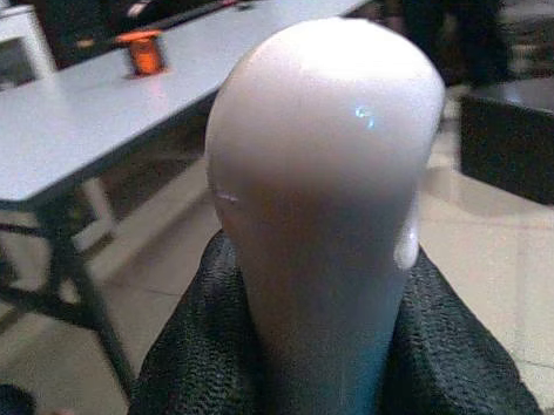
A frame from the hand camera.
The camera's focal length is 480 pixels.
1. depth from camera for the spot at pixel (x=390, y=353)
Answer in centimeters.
Roughly 6.4 centimeters.
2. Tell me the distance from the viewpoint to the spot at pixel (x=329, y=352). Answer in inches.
Around 2.4 inches.
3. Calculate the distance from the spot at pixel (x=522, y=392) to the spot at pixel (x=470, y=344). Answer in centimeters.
approx 0.8 centimeters
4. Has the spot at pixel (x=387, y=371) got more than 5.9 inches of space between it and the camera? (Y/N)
N
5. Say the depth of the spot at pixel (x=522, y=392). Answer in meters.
Estimated at 0.059 meters.
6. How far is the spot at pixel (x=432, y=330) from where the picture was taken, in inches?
Around 2.5 inches.
